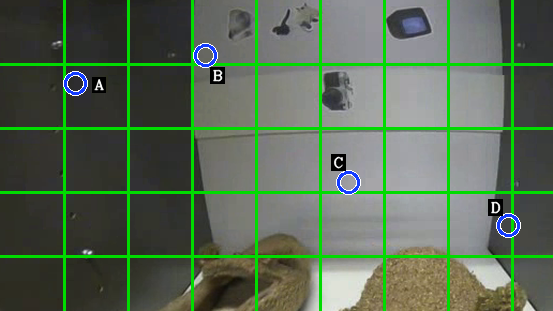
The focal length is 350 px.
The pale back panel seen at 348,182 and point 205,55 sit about 23 centimetres from each other.
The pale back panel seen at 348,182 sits 37 centimetres from the camera.
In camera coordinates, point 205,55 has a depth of 38 centimetres.
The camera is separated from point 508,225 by 29 centimetres.
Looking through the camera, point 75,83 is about 22 centimetres away.
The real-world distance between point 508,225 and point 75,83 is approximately 41 centimetres.
